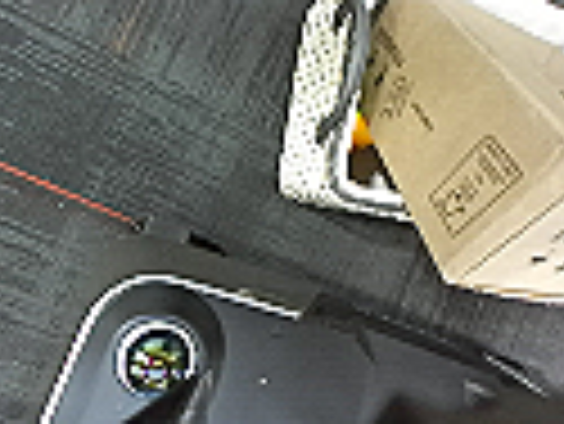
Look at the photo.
- pixel column 282, row 119/pixel column 304, row 363 closer to camera: pixel column 304, row 363
- pixel column 232, row 160/pixel column 489, row 259 closer to camera: pixel column 489, row 259
- pixel column 2, row 263/pixel column 421, row 281 closer to camera: pixel column 2, row 263
